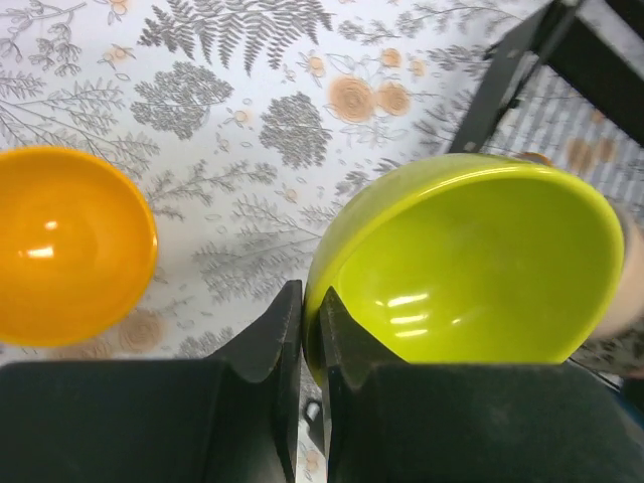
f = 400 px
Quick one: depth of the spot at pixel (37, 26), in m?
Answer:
Around 0.270 m.
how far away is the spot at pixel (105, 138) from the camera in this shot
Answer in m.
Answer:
That's 0.279 m.
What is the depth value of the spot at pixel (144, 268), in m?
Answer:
It's about 0.230 m away.
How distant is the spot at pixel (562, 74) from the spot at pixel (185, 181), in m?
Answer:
~0.366 m
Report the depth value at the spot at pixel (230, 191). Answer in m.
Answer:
Approximately 0.303 m.
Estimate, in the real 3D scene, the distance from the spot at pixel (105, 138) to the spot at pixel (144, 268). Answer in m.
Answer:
Approximately 0.114 m.
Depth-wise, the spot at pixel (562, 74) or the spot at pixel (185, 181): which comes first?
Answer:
The spot at pixel (185, 181) is nearer.
